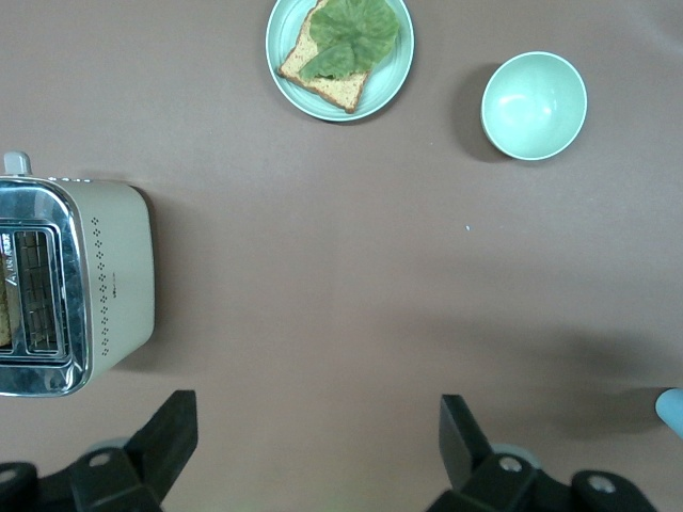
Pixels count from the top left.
The toaster — depth (centimetres)? Answer in JSON. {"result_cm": 45.4}
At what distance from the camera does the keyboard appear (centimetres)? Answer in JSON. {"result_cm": null}
